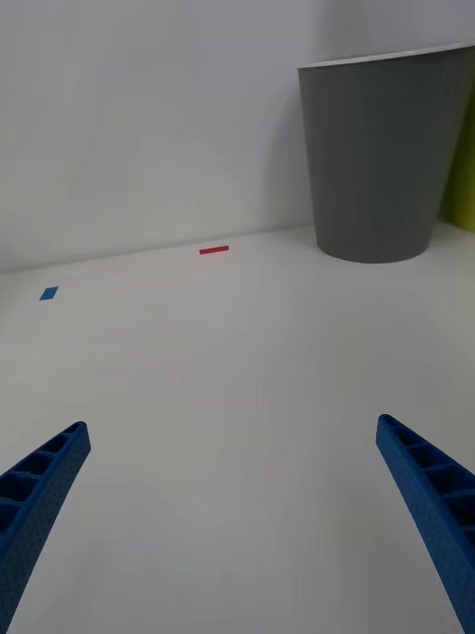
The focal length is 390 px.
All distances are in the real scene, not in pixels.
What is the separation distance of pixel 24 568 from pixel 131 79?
0.58 m

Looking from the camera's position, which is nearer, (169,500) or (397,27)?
(169,500)

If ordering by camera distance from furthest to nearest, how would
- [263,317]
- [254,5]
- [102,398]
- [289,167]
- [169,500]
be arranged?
1. [289,167]
2. [254,5]
3. [263,317]
4. [102,398]
5. [169,500]

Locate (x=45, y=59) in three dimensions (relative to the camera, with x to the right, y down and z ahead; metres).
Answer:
(-0.248, -0.336, 0.500)

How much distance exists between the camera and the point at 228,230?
657 millimetres

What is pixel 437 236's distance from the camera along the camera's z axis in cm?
58.0

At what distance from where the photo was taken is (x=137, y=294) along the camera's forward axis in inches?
20.50

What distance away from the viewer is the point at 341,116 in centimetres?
41.8

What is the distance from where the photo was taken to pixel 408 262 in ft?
1.69

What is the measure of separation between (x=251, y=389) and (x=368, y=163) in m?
0.29

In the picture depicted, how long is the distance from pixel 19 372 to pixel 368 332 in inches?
14.09

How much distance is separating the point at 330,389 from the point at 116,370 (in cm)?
20.5

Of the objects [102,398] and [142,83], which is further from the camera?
[142,83]

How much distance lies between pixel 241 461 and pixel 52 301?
37.8 centimetres

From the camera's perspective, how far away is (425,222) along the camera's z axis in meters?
0.50

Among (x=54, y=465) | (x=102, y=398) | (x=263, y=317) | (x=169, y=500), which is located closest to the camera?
(x=54, y=465)

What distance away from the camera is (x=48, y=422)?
331 mm

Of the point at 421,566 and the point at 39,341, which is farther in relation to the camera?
the point at 39,341

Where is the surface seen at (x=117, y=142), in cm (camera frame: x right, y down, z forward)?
(-17.1, -25.5, 55.7)

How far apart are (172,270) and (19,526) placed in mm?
489

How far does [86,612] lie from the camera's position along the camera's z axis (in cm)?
20.9

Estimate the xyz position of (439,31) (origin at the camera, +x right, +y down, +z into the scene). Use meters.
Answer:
(0.281, -0.397, 0.533)

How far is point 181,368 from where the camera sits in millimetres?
378
